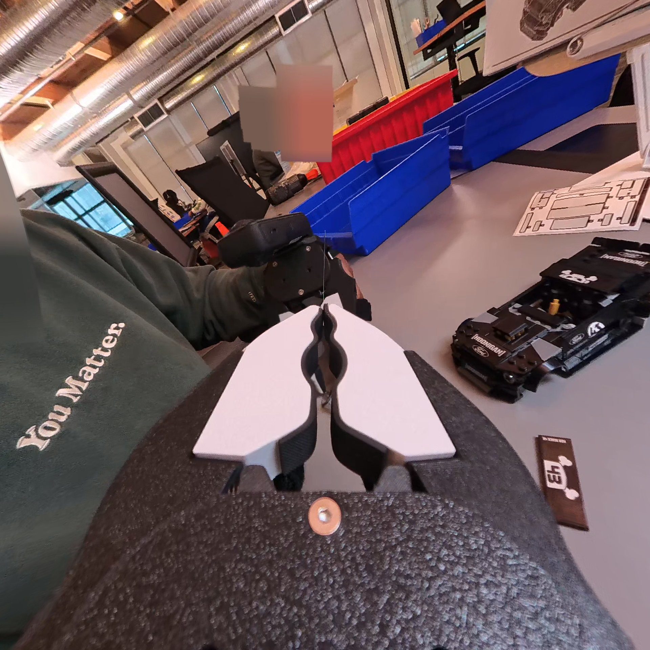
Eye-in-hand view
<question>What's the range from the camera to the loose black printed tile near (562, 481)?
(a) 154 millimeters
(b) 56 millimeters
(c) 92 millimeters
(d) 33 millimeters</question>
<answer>a</answer>
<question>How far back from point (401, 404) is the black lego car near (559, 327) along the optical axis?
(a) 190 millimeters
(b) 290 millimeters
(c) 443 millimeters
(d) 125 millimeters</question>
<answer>d</answer>
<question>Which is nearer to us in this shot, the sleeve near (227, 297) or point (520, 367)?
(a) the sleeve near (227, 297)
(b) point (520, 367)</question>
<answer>b</answer>
